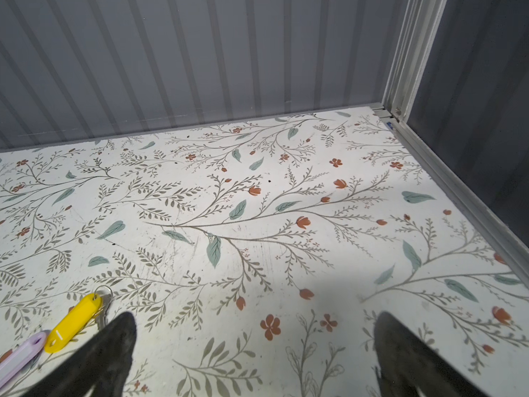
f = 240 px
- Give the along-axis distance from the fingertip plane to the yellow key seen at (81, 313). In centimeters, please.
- Estimated 7.8 centimeters.
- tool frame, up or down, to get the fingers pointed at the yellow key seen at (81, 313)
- In the gripper's frame, the vertical direction toward the yellow key seen at (81, 313) is down.
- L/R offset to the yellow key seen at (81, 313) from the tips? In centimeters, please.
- For the yellow key seen at (81, 313): 15.4 centimeters left.
